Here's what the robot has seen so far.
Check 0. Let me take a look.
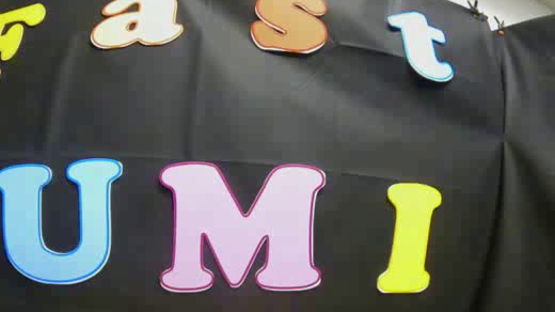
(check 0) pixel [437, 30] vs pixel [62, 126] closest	pixel [62, 126]
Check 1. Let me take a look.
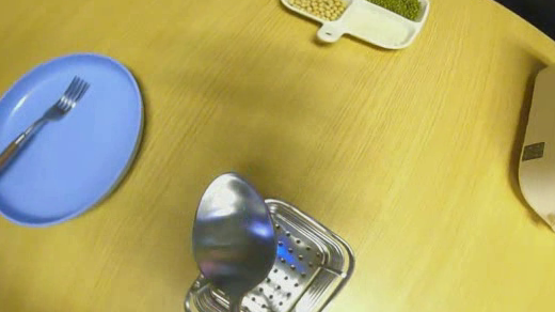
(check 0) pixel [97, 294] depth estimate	64.5 centimetres
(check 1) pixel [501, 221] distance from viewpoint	29.8 centimetres
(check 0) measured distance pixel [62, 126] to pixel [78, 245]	32.5 centimetres
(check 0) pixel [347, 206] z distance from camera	79.0 centimetres
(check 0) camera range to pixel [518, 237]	82.4 centimetres
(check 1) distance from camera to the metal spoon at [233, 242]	15.2 centimetres
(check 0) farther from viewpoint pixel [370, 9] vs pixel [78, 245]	pixel [370, 9]
